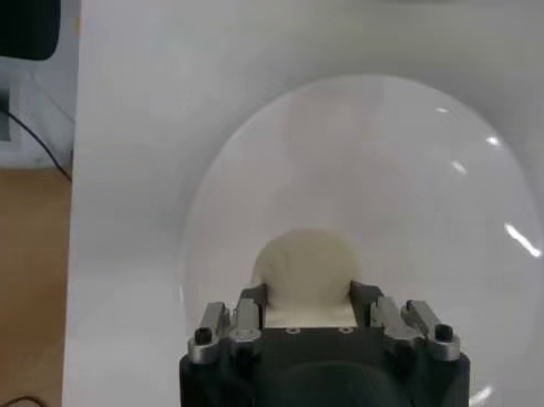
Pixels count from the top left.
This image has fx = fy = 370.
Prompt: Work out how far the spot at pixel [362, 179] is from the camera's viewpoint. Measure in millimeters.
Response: 311

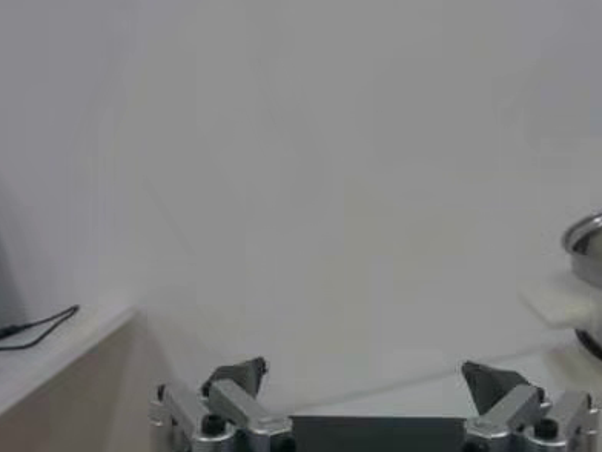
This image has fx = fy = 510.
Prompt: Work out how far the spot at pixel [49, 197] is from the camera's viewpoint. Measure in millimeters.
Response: 717

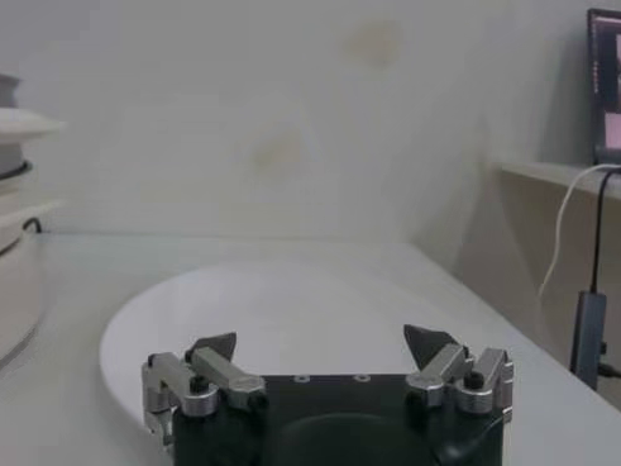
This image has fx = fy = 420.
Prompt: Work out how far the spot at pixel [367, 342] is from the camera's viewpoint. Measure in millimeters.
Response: 397

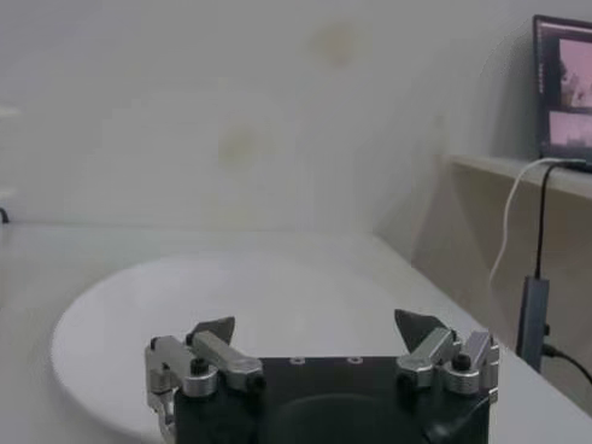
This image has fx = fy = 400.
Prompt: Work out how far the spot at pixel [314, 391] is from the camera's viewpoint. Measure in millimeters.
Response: 142

